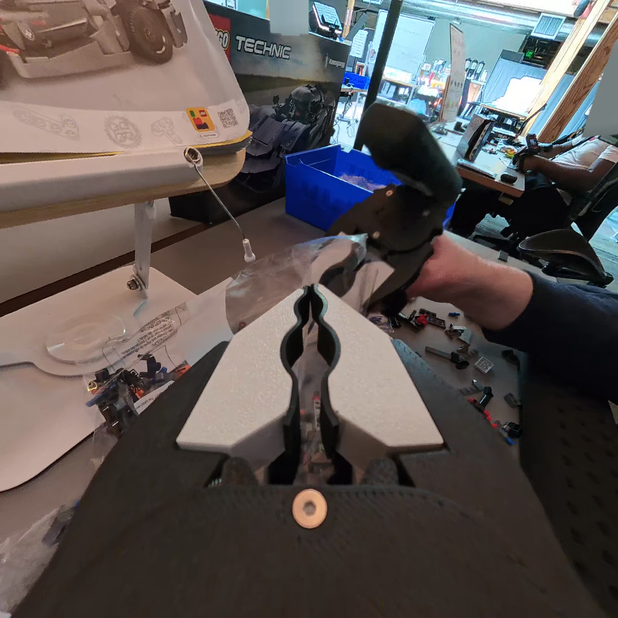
How far are point x=346, y=438 and point x=487, y=200 from each other?
A) 130 inches B) 73 inches C) 23 inches D) 41 inches
B
point x=193, y=422 vs point x=570, y=34, which is further away
A) point x=193, y=422 B) point x=570, y=34
B
Which one is closer to the lens, point x=33, y=487 or point x=320, y=83, in this image?
A) point x=320, y=83 B) point x=33, y=487
B
Is point x=346, y=438 nearer the camera than point x=439, y=26, or is it the reverse?
A) point x=346, y=438 B) point x=439, y=26
A
